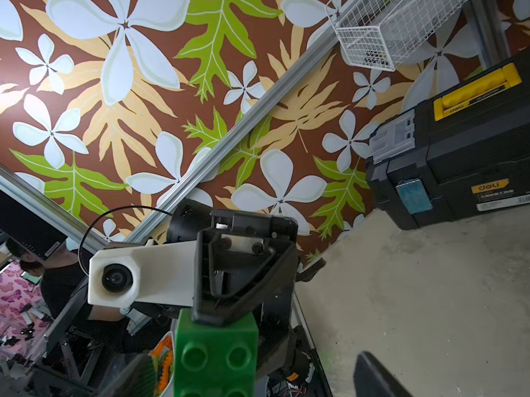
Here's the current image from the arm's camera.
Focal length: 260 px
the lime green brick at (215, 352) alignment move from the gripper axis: left: 1.4 cm, up: 0.2 cm
